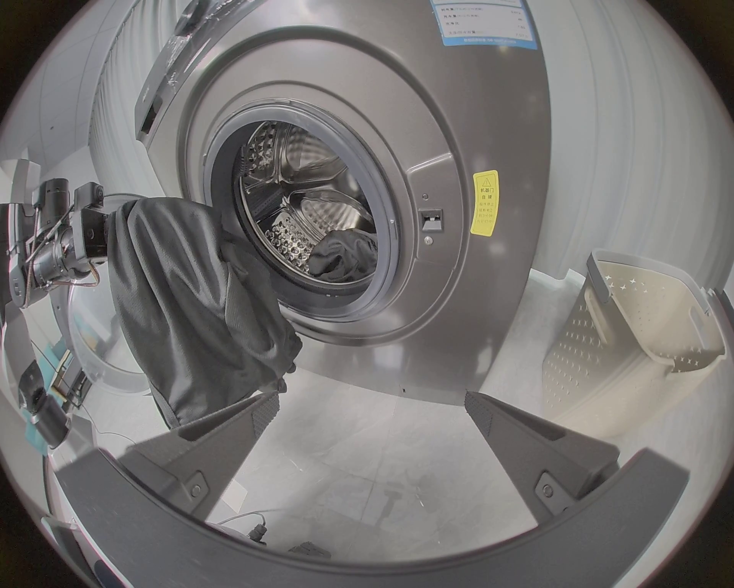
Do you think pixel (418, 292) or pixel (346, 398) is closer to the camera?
pixel (418, 292)
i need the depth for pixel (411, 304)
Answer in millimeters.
248
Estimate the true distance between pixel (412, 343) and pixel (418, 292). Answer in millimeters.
102
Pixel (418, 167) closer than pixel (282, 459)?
yep
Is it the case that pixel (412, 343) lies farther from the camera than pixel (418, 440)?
nope
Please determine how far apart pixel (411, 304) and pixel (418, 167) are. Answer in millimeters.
157
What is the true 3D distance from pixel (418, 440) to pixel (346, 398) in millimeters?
227
